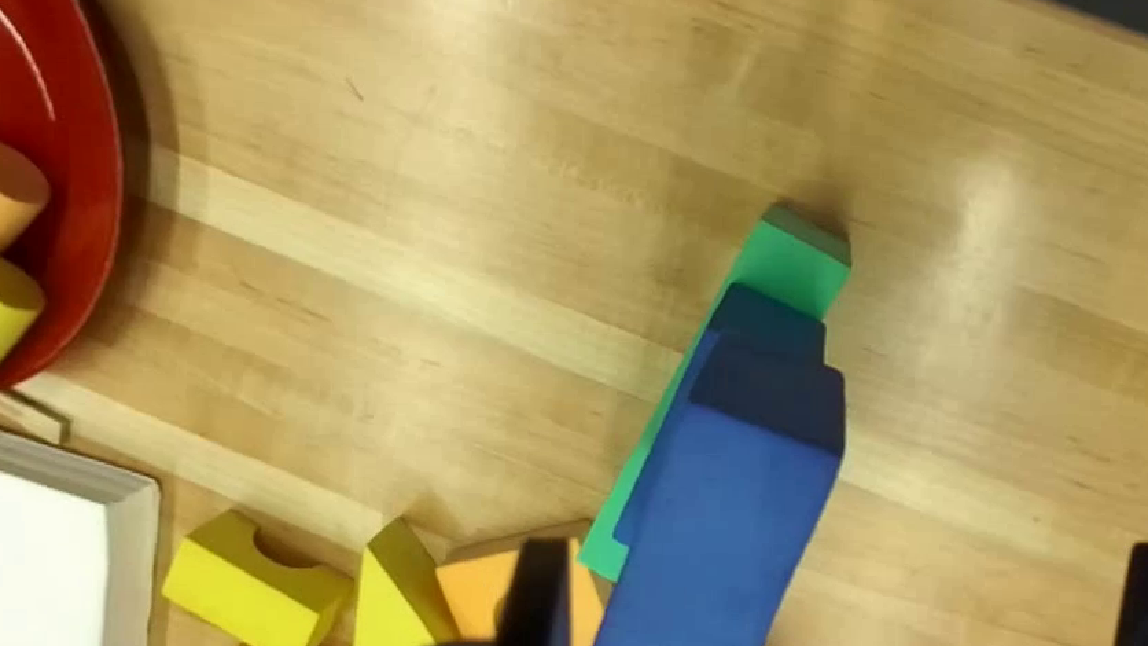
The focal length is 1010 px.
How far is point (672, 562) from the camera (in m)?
0.223
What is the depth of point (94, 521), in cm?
48.0
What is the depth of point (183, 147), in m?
0.450
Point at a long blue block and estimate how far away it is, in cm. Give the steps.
Location: (744, 461)
Opposite edges: (650, 498), (799, 560)
Apparent size = √((799 - 650)² + (560 - 498)²) = 161 px
Physical size ≈ 3.5 cm
Distance from the camera = focal length × physical size / apparent size = 1010 × 3.5 / 161 = 22.0 cm
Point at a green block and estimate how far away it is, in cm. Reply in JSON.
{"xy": [793, 264], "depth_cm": 34.4}
